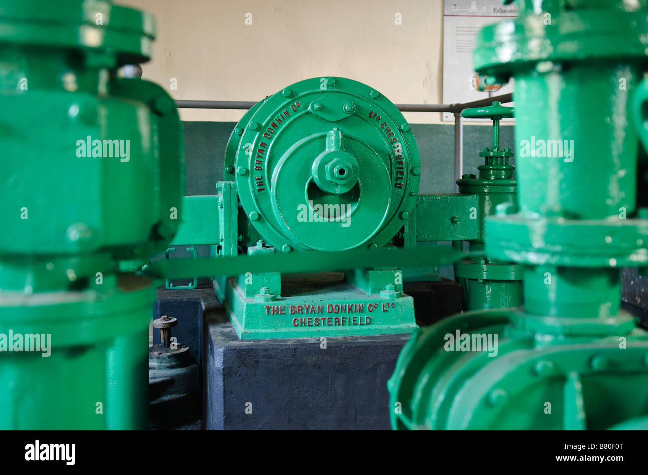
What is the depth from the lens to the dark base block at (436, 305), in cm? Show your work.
Edge pixels: (403, 291), (462, 291)
Physical size across the line of sight ~ 29.6 cm
Size in pixels = 462 - 403 = 59 px
Focal length ~ 670 px
Distance = focal length * physical size / size in pixels = 670 * 29.6 / 59 = 336.1 cm
